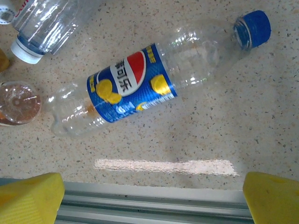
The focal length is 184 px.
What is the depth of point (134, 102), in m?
0.18
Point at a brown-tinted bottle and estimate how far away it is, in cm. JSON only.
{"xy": [16, 102], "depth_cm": 23.0}
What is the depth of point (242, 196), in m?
0.21
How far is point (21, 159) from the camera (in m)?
0.28
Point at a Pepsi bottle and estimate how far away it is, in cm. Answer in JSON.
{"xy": [135, 88], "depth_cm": 17.0}
